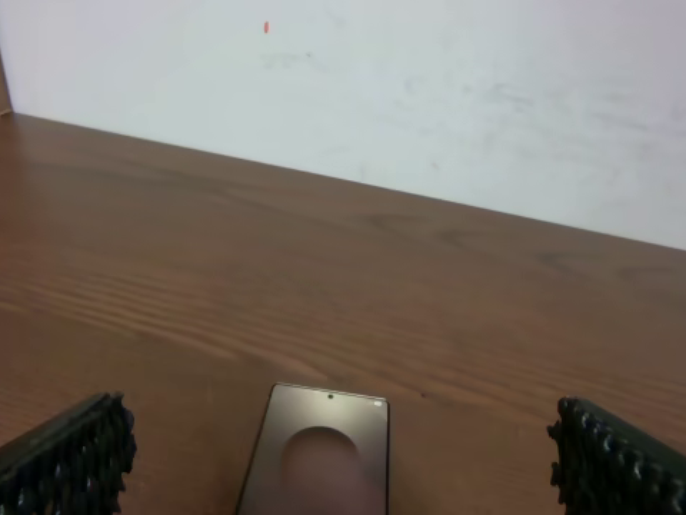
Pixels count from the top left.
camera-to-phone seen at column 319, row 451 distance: 271 millimeters
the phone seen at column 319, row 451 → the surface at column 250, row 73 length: 437 millimeters
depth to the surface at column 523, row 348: 376 millimeters
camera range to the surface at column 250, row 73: 544 millimeters
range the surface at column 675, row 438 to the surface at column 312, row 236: 342 millimeters
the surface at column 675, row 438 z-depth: 318 millimeters
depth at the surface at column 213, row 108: 571 millimeters
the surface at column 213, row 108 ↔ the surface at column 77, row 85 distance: 175 millimeters
